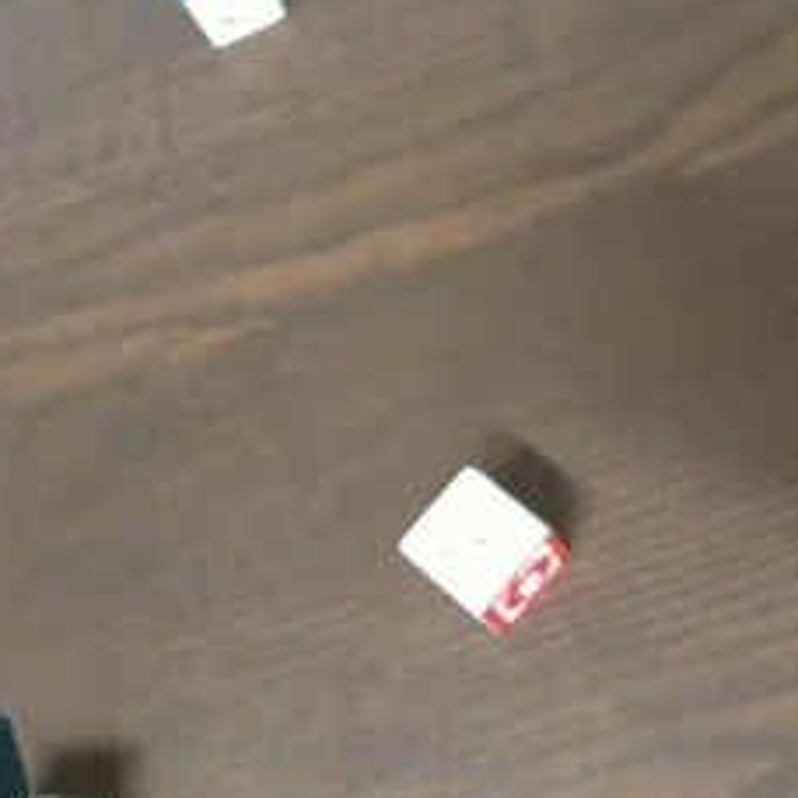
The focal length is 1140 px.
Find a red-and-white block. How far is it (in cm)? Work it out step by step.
Position in the image: (481, 544)
Opposite edges: (431, 504), (538, 594)
Span in pixels = √((538 − 431)² + (594 − 504)²) = 140 px
True span ≈ 3.8 cm
Depth = focal length × true span / span in pixels = 1140 × 3.8 / 140 = 30.9 cm
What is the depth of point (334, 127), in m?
0.402
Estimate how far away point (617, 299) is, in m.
0.354
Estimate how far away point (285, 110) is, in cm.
40.9
